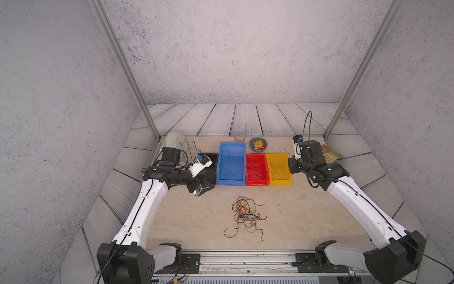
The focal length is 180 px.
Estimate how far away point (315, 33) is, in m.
0.80
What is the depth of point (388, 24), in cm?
75.1
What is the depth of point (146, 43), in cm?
83.1
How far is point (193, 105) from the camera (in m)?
1.09
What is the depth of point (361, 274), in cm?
72.3
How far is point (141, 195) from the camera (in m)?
0.48
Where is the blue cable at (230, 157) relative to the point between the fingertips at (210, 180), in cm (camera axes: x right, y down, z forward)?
7.8, -7.9, 35.6
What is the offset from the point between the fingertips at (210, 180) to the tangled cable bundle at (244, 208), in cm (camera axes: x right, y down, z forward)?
15.1, 16.1, 12.9
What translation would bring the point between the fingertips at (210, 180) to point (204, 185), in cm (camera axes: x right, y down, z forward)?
-1.1, 0.4, -9.8
